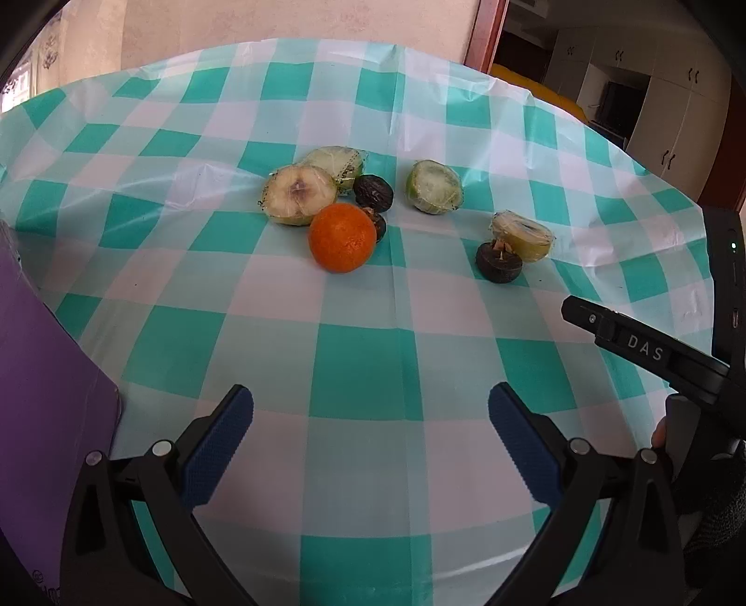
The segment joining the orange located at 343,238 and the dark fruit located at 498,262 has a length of 12.3 centimeters.
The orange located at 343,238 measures 4.3 centimeters across.
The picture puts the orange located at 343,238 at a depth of 16.9 centimeters.
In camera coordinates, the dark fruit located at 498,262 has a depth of 20.9 centimeters.
